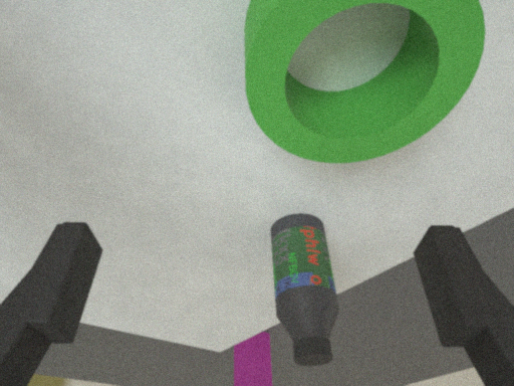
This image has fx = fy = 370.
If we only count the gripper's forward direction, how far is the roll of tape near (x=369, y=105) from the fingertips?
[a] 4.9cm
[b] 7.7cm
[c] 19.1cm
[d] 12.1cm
[d] 12.1cm
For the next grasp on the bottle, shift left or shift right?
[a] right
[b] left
[a] right
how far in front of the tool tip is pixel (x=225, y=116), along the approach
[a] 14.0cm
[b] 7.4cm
[a] 14.0cm
